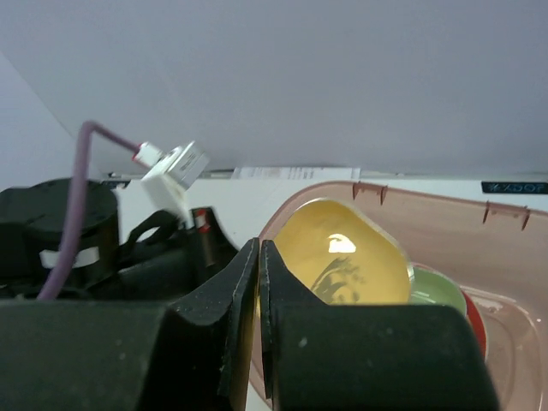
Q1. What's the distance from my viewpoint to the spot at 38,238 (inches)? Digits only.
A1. 7

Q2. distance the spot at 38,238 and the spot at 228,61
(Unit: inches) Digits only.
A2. 22

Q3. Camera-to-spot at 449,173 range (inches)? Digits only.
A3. 28

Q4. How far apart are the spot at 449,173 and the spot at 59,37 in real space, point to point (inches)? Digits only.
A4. 35

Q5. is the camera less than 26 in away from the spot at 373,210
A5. yes

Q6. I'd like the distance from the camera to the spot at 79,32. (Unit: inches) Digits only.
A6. 27

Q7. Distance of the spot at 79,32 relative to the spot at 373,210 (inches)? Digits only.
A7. 27

